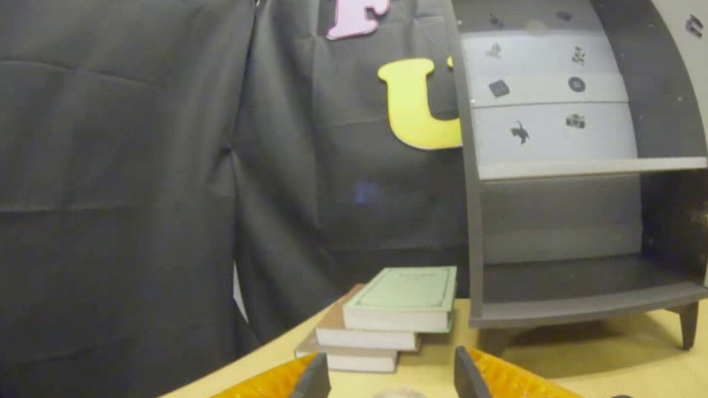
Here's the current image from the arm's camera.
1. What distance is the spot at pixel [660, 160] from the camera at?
10.1 inches
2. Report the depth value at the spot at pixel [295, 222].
39.1 inches
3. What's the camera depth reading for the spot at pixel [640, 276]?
13.3 inches
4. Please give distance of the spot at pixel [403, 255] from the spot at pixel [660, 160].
27.2 inches
